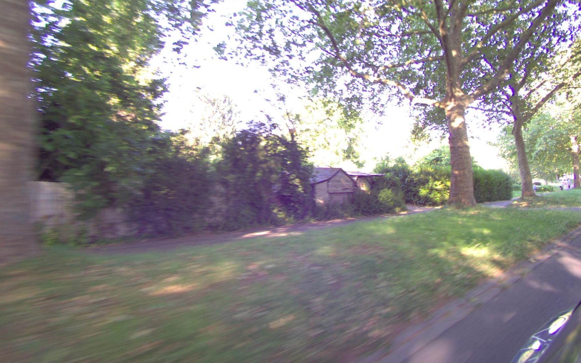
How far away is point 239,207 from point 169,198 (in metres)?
2.90

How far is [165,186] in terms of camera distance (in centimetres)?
1006

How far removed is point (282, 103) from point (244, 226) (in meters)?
5.57

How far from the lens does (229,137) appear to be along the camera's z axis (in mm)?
12860

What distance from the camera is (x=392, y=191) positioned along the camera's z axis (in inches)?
786

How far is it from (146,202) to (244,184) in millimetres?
3430

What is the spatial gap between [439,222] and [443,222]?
422 mm

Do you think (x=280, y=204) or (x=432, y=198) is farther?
(x=432, y=198)

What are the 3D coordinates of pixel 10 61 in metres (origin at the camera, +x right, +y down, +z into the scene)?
(-3.33, -1.37, 3.76)

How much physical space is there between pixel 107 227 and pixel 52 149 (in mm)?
2580

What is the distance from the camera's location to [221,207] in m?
11.6

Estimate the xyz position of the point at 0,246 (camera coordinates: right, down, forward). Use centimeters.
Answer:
(-703, 152, 779)

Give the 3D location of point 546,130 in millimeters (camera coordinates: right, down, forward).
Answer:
(29064, -5649, 38846)

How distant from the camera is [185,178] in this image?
32.9 feet

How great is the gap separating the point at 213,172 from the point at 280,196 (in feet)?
12.5

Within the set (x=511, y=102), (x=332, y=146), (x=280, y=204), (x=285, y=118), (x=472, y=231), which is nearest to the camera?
(x=472, y=231)

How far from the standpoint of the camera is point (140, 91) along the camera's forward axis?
1061 cm

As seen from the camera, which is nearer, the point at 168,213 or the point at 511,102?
the point at 168,213

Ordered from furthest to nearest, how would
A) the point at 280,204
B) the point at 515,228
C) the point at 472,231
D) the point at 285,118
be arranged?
1. the point at 285,118
2. the point at 280,204
3. the point at 515,228
4. the point at 472,231

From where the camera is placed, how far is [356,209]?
17.7 metres

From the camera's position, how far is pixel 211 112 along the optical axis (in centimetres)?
6684

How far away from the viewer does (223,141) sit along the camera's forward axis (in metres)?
12.7

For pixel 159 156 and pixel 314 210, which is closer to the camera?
pixel 159 156
